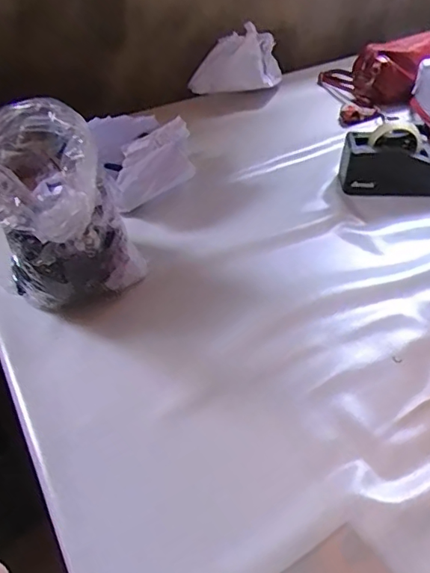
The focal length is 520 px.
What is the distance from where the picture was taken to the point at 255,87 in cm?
125.6

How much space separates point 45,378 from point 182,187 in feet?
1.42

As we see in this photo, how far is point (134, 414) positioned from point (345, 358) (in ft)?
0.99

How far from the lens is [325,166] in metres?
1.02

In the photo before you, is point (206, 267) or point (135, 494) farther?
point (206, 267)

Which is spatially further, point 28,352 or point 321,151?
point 321,151

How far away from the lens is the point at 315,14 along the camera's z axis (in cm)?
132.8

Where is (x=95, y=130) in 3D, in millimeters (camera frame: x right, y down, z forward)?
(-209, -273, 919)

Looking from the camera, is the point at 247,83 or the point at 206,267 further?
the point at 247,83

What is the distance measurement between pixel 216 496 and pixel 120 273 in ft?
1.14

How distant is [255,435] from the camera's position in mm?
636

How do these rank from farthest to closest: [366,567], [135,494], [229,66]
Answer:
[229,66] → [135,494] → [366,567]

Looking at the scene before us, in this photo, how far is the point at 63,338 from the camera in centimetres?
73.3

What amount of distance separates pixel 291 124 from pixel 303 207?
28.5 centimetres

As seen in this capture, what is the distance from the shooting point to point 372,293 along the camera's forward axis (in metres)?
0.82

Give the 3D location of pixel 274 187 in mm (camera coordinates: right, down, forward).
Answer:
(110, -184, 982)

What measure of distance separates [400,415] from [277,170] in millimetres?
531

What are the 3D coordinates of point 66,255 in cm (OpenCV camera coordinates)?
(-20.5, -4.3, 71.6)

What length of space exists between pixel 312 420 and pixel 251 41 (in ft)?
2.72

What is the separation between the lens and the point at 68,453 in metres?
0.62

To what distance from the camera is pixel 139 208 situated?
941mm

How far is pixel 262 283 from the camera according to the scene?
83.0 cm

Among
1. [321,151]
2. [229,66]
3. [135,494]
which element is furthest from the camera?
[229,66]
